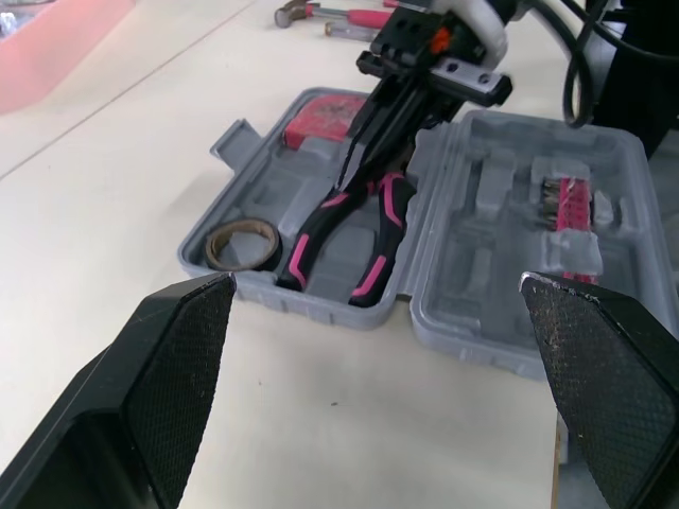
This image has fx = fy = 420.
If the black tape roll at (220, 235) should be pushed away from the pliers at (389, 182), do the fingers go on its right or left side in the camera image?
right
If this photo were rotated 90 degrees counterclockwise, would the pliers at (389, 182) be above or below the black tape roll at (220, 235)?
above
